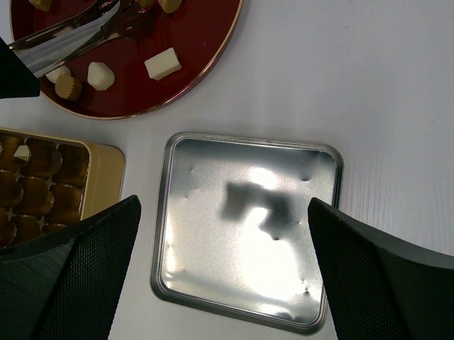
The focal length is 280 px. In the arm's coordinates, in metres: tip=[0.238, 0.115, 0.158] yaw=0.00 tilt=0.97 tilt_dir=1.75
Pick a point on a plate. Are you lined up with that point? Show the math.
Plate: at (199, 30)
Going straight down, the gripper lands at: (260, 197)
Error right in the image ≈ -0.067 m
Error up in the image ≈ 0.186 m
Image right, in the arm's axes = (cos(yaw), sin(yaw)) = (cos(0.00), sin(0.00)) = (1.000, 0.000)
Image up, in the arm's axes = (-sin(yaw), cos(yaw)) = (0.000, 1.000)
Move = error right × image right + error up × image up = -0.067 × (1.000, 0.000) + 0.186 × (0.000, 1.000) = (-0.067, 0.186) m
Goal = tip + move = (0.238, 0.115) + (-0.067, 0.186) = (0.171, 0.301) m
Distance to move = √((-0.067)² + 0.186²) = 0.198 m
Lined up (within 0.02 m)? 0.198 ≥ 0.02, so no
